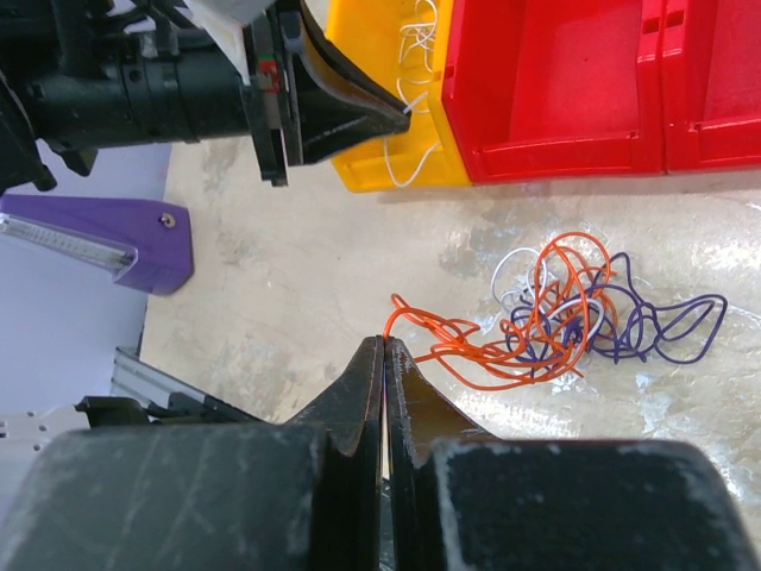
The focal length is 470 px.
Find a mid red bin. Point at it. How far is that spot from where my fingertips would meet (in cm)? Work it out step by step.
Where the fingertips would meet: pixel (385, 349), depth ≈ 14.9 cm
Mid red bin: pixel (551, 94), depth ≈ 32.5 cm
Ahead = object depth - fingertip depth = 32.5 - 14.9 = 17.6 cm
Right of the fingertips ≈ 11.4 cm
Down from the fingertips ≈ -15.7 cm
Distance = √(ahead² + right² + down²) = √(17.6² + 11.4² + (-15.7)²) = 26.2 cm
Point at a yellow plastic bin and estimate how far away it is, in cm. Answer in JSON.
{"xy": [365, 30], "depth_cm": 38.3}
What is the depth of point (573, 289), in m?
0.30
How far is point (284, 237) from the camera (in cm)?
49.9
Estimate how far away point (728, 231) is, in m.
0.26
